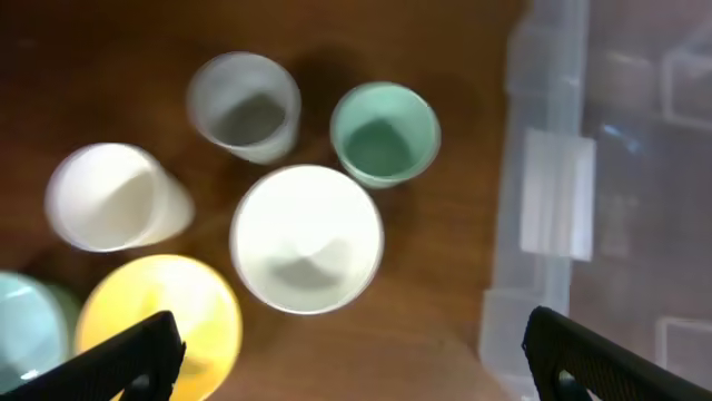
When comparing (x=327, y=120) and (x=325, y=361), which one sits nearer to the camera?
(x=325, y=361)

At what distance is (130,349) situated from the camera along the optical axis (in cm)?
7.5

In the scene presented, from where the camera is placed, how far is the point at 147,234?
0.256m

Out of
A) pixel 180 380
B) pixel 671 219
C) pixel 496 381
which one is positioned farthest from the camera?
pixel 671 219

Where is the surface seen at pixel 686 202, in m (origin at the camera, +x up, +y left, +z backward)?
(0.000, -0.337, -0.365)

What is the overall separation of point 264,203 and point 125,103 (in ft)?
0.604

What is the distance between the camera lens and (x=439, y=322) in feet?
1.101

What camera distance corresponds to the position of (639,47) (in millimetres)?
392

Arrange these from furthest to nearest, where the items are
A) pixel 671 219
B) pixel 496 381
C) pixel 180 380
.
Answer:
pixel 671 219, pixel 496 381, pixel 180 380

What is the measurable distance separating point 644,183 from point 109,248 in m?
0.487

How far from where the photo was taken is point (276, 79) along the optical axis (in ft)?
0.965

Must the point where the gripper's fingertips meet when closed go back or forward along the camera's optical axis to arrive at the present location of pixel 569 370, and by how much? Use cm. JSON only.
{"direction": "back", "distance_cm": 1.7}

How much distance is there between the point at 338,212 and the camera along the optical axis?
337mm

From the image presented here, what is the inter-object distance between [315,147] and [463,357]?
0.242 meters

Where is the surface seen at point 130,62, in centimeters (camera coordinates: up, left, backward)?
(14.0, 22.9, -36.1)

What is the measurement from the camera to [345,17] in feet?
1.256

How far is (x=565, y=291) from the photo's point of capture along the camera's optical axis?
21.0cm

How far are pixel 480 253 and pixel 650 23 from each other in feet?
1.085

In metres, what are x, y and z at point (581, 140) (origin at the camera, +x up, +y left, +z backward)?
(0.062, -0.229, -0.367)

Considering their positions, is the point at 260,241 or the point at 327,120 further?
the point at 327,120

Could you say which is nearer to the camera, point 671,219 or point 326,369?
point 326,369

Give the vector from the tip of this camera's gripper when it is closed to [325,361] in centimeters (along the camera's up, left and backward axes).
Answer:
(-11.0, 2.8, -22.9)

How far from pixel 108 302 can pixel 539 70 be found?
45.8 cm

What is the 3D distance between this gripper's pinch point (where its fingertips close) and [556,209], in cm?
18.4

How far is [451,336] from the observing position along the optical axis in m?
0.334

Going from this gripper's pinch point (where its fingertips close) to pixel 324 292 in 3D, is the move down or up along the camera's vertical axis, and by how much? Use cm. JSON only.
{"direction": "down", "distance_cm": 4.5}

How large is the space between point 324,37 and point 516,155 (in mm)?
233
